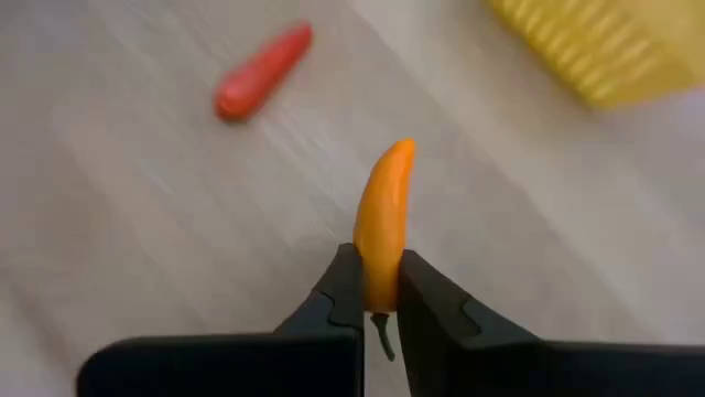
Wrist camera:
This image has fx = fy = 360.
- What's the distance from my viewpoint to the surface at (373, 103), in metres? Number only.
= 0.159
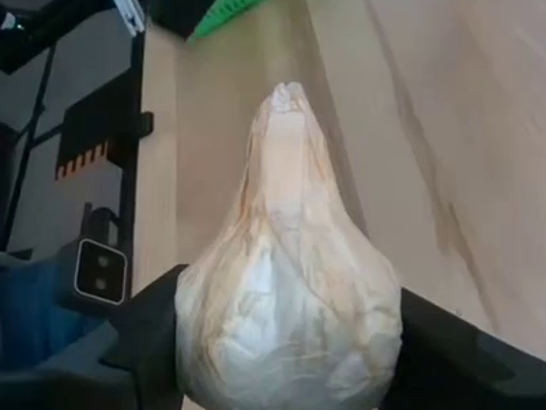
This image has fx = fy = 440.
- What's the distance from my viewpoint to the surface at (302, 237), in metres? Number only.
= 0.080
